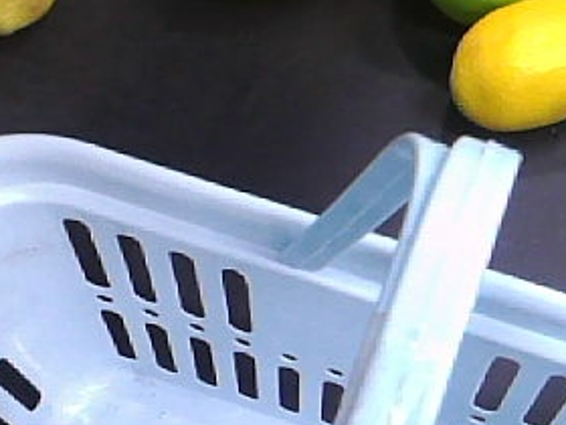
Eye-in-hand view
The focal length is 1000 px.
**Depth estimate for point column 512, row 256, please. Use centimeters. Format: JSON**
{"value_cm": 43.1}

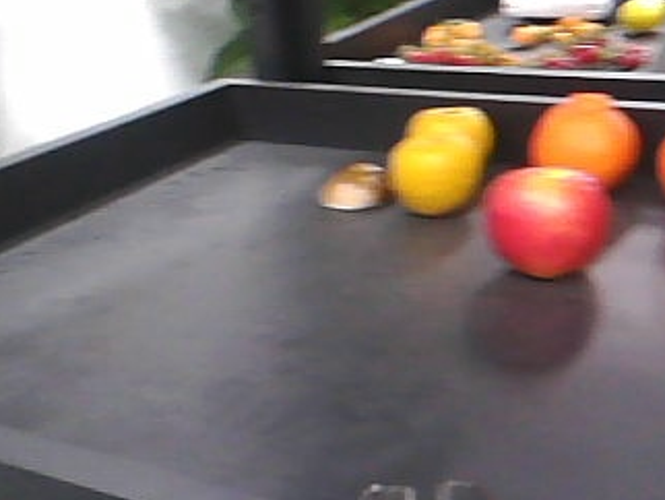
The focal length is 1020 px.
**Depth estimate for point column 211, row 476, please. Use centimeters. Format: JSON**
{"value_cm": 59.6}

